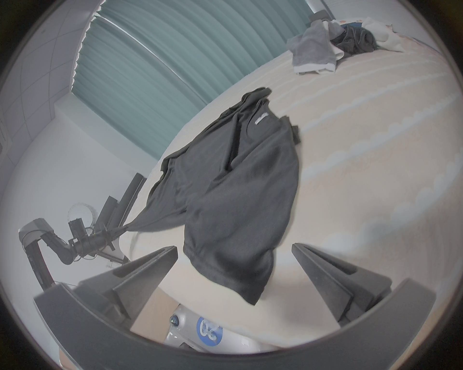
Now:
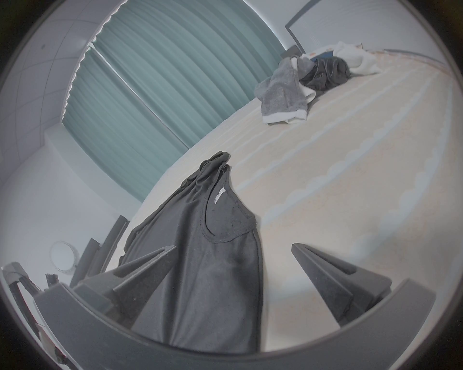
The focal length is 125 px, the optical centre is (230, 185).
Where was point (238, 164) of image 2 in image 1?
[275, 100]
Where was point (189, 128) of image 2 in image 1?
[208, 83]
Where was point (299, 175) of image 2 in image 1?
[330, 102]
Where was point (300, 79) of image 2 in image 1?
[331, 40]
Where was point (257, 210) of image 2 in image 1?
[297, 123]
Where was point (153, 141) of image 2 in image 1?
[169, 97]
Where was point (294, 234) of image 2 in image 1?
[330, 131]
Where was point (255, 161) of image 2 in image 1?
[290, 96]
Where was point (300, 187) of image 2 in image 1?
[331, 108]
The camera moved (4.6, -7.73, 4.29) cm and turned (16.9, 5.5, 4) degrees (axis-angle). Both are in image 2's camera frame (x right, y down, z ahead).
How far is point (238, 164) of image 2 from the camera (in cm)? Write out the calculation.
Same point in image 1: (275, 100)
Lens distortion: too large to triangulate
Estimated depth ≈ 26.0 cm
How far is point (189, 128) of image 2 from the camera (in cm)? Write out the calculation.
Same point in image 1: (208, 83)
Lens distortion: too large to triangulate
Estimated depth ≈ 146.5 cm
